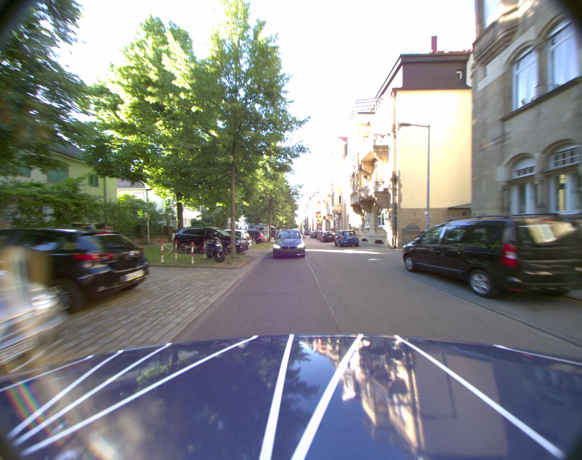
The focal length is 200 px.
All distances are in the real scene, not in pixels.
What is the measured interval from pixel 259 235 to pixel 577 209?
18.8 m

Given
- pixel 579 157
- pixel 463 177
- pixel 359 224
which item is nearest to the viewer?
pixel 579 157

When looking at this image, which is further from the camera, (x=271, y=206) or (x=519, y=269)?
(x=271, y=206)

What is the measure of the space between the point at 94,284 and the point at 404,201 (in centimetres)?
1673

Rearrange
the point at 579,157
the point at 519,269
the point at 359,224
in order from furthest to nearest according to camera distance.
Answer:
the point at 359,224 → the point at 579,157 → the point at 519,269

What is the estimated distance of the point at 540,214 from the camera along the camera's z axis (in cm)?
623

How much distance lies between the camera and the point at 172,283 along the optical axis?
6192mm

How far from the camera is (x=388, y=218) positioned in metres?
16.1

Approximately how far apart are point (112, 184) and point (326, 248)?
786 inches

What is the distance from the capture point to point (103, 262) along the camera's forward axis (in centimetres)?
373

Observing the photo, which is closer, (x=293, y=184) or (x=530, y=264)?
(x=530, y=264)

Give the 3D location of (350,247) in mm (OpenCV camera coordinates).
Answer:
(5356, 1405, 18877)

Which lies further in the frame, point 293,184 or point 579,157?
point 293,184

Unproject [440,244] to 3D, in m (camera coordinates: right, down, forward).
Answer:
(4.13, 0.33, 5.70)

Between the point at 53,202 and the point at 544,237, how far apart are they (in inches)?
668

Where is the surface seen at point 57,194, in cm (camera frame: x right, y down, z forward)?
(-1145, -184, 997)

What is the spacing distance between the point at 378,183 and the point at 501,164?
11.4 metres

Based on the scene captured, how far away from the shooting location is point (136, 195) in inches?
989

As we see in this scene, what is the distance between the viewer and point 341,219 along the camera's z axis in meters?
32.6

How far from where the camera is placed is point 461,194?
49.1ft

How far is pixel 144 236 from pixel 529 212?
22.2 metres

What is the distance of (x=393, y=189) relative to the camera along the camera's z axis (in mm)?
15348

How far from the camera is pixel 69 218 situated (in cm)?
1120
